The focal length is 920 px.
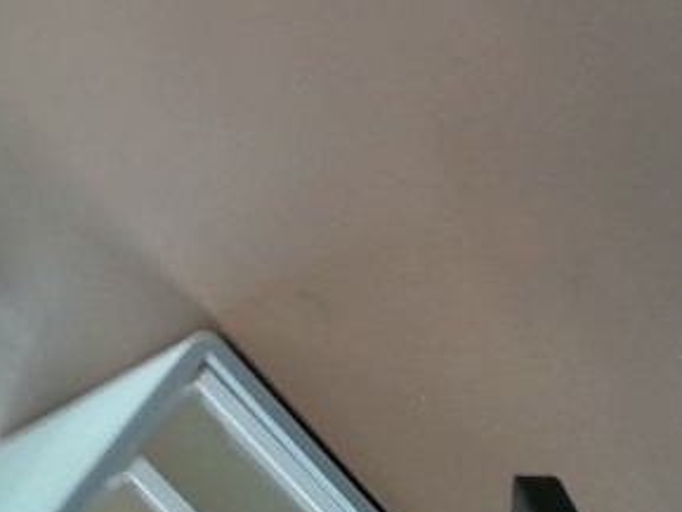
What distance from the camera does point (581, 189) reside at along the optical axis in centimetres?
35.8

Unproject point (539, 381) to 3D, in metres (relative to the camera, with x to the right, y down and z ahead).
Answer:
(0.091, 0.057, 0.432)

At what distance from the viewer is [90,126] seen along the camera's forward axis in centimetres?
47.3

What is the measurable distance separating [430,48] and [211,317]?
0.235 meters

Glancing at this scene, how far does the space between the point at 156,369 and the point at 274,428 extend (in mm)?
75

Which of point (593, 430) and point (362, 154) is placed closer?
point (362, 154)

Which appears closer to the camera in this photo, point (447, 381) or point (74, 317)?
point (447, 381)

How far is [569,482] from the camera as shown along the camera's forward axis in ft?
1.527

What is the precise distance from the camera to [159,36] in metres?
0.411

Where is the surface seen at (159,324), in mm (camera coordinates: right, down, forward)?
(-110, 41, 554)

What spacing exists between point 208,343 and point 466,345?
0.501 feet

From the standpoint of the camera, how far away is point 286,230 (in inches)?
17.72

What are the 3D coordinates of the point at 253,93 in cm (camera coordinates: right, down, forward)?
(-3.9, -7.3, 40.5)

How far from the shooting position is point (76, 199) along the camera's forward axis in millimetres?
518

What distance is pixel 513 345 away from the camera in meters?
0.426

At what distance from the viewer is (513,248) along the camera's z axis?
1.286 feet

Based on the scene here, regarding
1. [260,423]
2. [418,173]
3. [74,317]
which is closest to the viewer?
[418,173]

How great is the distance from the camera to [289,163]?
0.423m

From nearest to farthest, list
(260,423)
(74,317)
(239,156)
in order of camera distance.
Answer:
(239,156), (260,423), (74,317)

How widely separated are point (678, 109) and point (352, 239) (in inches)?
6.48

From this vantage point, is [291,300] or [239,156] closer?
[239,156]

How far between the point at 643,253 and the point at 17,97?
0.330 meters

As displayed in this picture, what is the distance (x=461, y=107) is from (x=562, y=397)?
153mm
